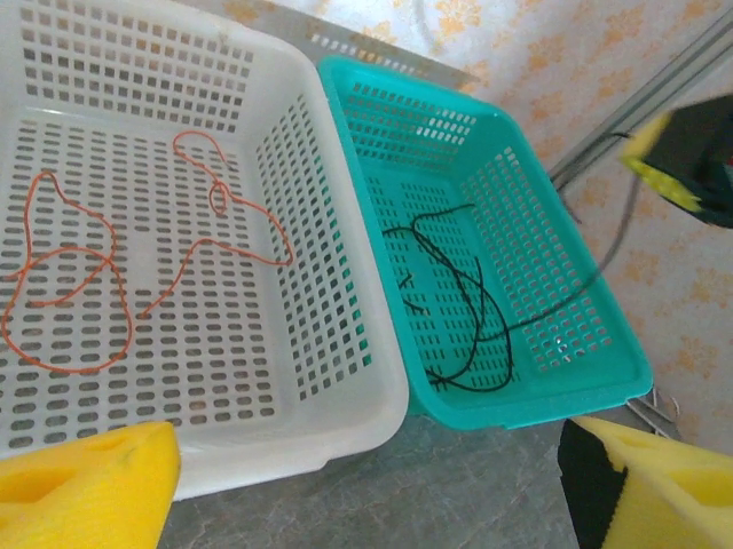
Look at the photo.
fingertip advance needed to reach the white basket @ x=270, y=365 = 20 cm
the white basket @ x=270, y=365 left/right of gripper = left
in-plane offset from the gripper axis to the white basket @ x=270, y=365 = left by 7 cm, down by 14 cm
